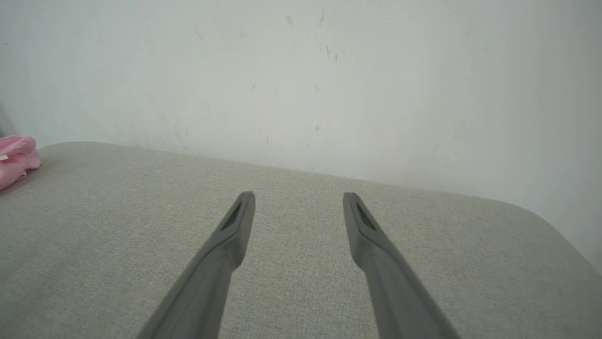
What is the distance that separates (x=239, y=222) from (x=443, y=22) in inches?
19.68

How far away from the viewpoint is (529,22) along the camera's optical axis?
0.36 meters

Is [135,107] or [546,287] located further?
[135,107]

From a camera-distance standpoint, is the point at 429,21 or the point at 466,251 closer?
the point at 466,251

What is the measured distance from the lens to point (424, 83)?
444 millimetres

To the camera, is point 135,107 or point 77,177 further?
point 135,107

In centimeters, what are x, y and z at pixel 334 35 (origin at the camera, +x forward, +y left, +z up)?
(44.0, -6.2, 28.8)

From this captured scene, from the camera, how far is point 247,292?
0.748 ft

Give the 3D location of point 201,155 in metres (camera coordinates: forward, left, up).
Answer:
(0.664, 0.289, 0.091)

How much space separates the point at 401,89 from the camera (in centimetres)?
45.8

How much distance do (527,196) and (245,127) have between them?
67.2 cm

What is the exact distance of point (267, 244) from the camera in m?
0.28

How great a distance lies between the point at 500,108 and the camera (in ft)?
1.42

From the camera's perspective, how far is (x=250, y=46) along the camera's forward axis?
19.09 inches

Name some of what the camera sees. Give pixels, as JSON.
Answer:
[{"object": "garment", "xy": [16, 157]}]

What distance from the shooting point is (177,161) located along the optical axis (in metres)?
0.47

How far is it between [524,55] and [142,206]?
667 millimetres

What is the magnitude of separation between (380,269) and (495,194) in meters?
0.60
